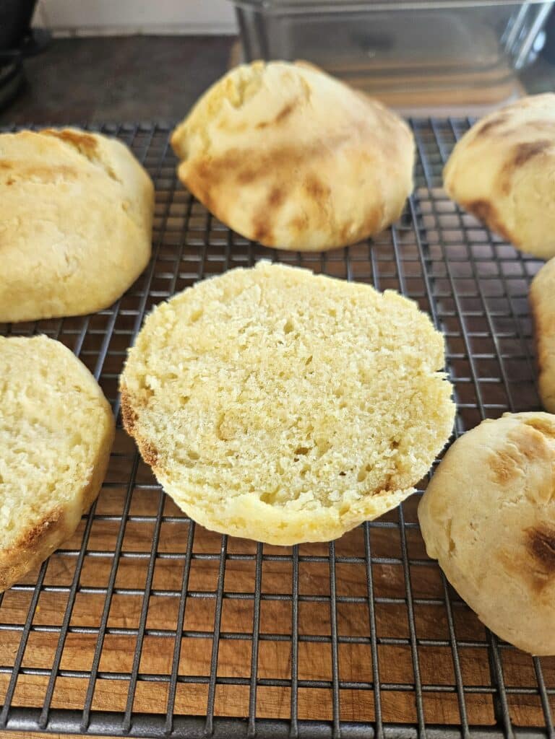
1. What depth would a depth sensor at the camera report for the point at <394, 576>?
24.0 cm
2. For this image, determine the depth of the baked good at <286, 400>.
23.8 cm
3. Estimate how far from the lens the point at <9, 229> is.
27.7 cm
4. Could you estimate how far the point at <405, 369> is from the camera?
24.7 cm
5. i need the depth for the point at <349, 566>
24.3 cm
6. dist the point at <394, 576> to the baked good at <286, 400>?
5.8 cm
